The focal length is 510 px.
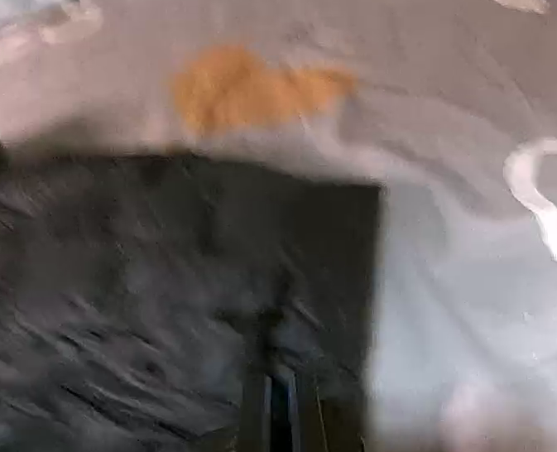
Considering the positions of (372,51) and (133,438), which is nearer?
(133,438)

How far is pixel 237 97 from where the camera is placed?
1.119 feet

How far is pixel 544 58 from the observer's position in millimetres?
348

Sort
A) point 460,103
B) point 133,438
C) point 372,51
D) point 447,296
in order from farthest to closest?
1. point 372,51
2. point 460,103
3. point 447,296
4. point 133,438

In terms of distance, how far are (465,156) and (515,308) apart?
0.104m

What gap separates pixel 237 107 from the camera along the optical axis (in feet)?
1.090

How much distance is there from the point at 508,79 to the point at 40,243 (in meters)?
0.314

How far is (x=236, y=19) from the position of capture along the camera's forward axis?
0.435 m

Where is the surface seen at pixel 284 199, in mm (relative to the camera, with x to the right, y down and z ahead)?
(2, -11, 212)

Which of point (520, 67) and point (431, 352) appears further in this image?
point (520, 67)

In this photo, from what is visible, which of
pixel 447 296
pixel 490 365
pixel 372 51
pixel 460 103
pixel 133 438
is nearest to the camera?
pixel 133 438

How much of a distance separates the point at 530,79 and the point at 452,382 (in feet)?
0.825

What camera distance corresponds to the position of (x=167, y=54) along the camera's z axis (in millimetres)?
401

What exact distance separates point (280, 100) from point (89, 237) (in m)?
0.171

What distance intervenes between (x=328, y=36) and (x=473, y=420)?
320 mm

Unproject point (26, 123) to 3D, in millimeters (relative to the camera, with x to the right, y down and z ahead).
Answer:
(-194, -81, 356)

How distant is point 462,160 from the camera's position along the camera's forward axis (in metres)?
0.267

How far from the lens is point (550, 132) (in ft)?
0.915

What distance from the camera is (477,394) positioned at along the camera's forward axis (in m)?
0.171

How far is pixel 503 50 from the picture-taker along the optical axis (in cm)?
35.9

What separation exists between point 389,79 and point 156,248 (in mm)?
218

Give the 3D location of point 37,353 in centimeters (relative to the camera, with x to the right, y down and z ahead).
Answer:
(-9.2, 4.7, 17.5)
